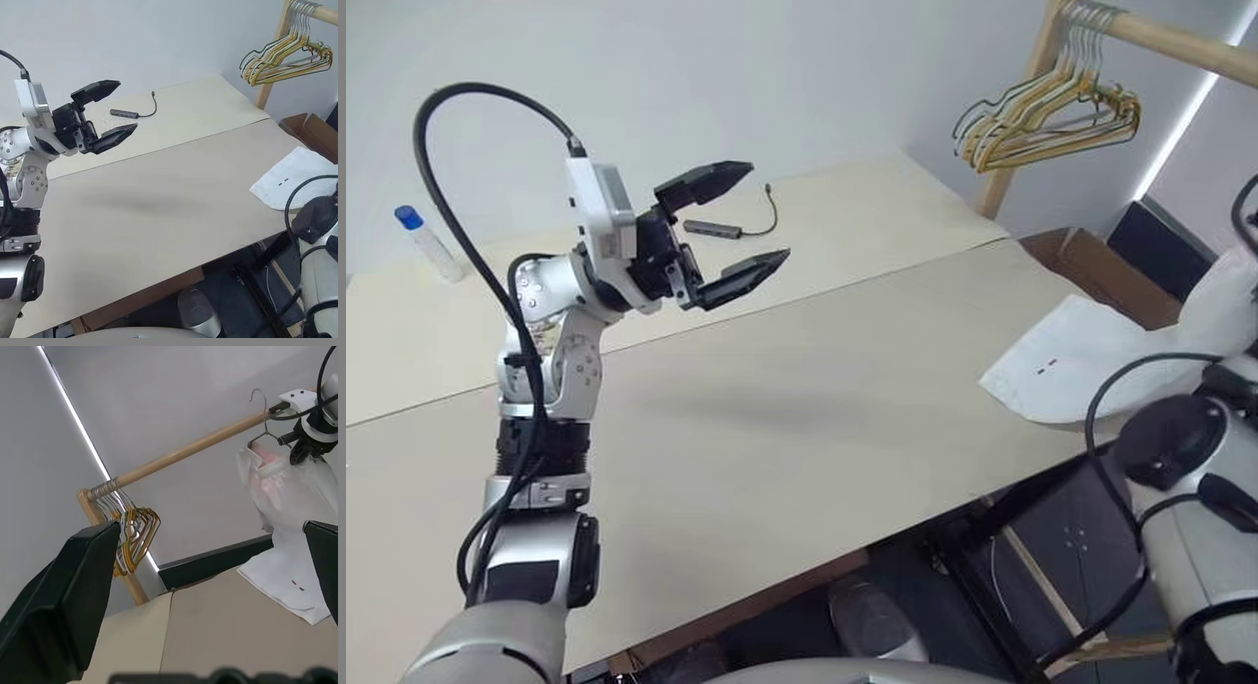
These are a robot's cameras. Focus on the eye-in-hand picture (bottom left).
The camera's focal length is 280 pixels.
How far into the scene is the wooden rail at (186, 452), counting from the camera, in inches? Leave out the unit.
26.4

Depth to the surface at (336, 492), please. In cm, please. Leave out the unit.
46.7

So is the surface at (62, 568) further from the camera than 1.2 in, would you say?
Yes

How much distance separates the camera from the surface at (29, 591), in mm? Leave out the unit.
66

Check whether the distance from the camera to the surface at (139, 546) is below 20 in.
No

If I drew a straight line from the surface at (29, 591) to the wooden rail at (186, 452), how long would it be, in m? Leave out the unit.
0.634

